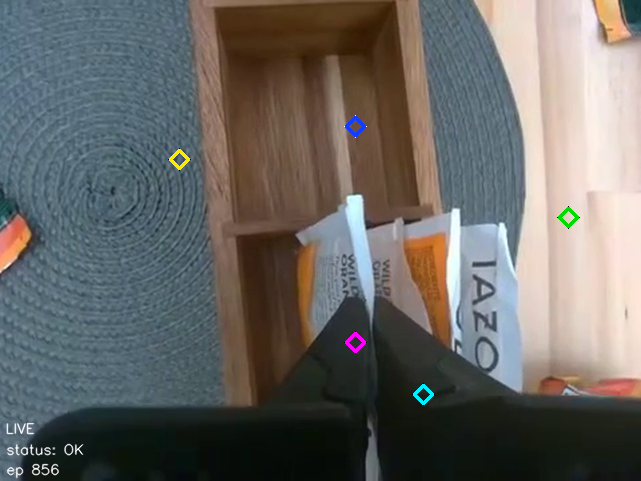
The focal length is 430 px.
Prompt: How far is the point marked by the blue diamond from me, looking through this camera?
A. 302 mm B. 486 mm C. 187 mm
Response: C

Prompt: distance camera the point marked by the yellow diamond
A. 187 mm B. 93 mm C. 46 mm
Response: A

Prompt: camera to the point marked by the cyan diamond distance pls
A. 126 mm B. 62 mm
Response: B

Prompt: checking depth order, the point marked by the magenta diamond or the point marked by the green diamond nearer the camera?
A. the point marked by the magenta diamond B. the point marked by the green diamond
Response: A

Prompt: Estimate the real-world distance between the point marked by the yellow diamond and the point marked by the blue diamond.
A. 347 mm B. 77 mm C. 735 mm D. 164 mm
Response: B

